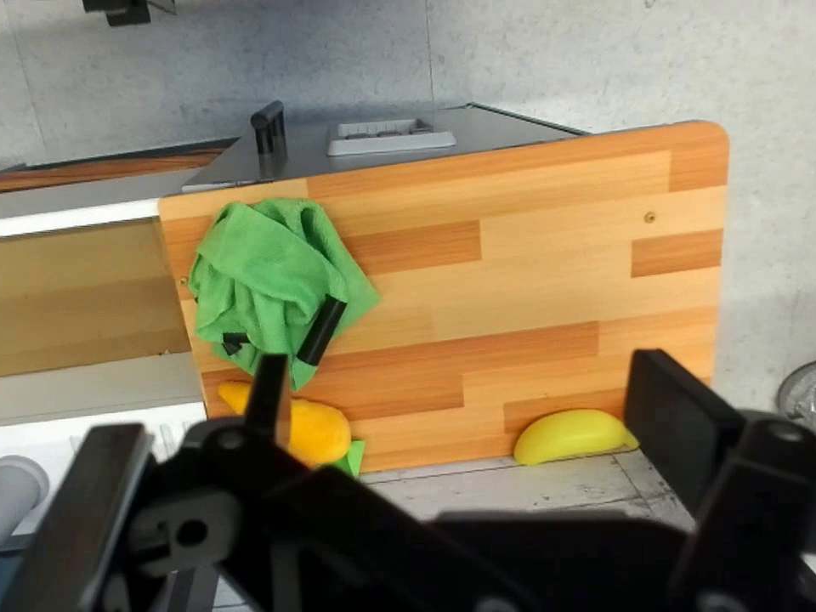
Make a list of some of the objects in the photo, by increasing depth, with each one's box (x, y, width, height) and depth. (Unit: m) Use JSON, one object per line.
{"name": "green cloth", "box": [188, 199, 191, 190], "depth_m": 0.404}
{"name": "yellow toy banana", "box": [218, 382, 134, 84], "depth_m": 0.465}
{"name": "yellow toy banana", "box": [513, 409, 126, 56], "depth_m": 0.475}

